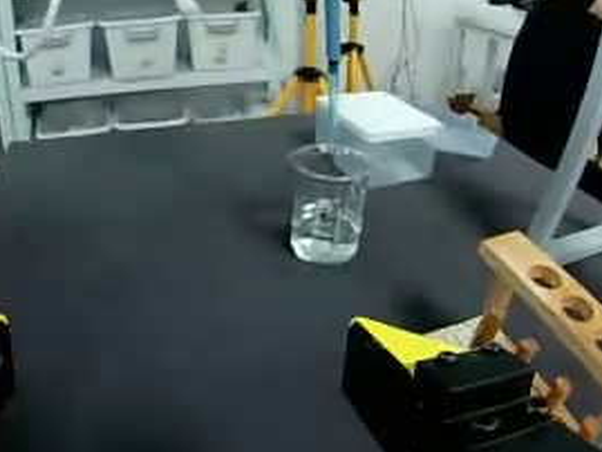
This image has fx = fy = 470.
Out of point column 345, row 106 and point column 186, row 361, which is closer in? point column 186, row 361
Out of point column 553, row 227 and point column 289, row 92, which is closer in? point column 553, row 227
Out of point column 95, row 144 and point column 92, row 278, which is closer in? point column 92, row 278
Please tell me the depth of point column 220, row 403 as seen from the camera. 26.5 centimetres
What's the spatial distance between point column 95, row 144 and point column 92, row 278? 28.7 centimetres
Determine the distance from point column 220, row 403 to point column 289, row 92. 163.6 centimetres
